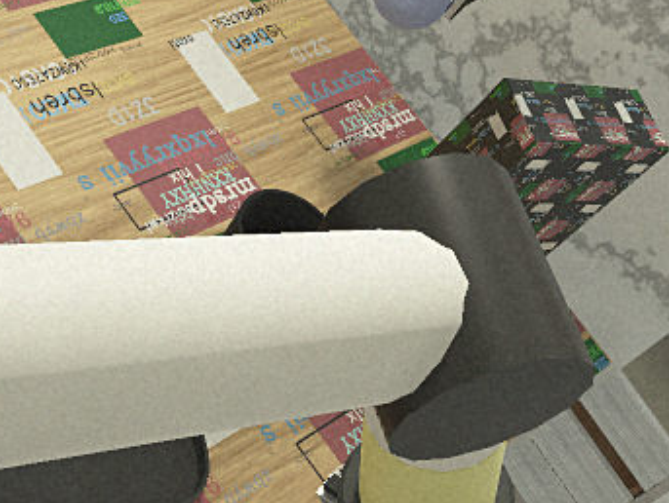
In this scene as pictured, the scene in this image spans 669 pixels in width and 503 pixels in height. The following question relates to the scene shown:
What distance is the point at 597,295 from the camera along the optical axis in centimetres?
137.3

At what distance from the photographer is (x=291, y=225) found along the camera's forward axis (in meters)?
1.038

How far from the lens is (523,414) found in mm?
594

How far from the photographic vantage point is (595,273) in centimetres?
136.7

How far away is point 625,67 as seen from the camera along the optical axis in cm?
128.5

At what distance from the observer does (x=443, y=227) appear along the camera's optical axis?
568 mm

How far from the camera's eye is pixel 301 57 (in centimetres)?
128.2

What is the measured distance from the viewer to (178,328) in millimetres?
450

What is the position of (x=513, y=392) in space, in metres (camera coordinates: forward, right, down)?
(0.568, 0.067, 0.053)

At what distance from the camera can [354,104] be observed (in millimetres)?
1286
